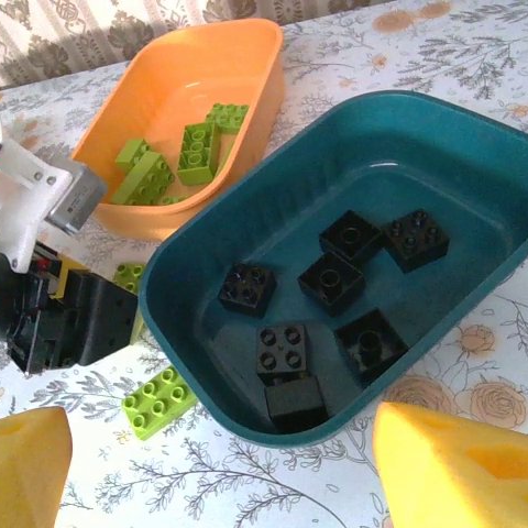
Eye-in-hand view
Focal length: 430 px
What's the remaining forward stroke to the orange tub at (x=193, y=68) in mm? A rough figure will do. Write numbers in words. Four hundred forty-two millimetres
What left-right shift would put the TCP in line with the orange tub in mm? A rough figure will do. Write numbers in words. Left: twenty-three millimetres
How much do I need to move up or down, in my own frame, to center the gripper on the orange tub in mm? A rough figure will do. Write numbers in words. Up: sixty-seven millimetres
